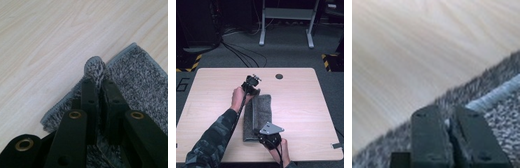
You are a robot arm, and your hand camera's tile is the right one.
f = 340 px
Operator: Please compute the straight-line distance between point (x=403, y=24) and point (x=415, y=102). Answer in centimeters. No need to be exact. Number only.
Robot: 9
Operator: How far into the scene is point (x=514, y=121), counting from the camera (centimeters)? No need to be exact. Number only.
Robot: 17
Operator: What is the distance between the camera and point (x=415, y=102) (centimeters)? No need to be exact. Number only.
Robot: 23
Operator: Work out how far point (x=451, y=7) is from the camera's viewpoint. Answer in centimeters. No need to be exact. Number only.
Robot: 31
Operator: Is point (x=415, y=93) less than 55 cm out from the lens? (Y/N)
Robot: Y
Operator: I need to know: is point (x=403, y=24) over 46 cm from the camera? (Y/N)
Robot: N
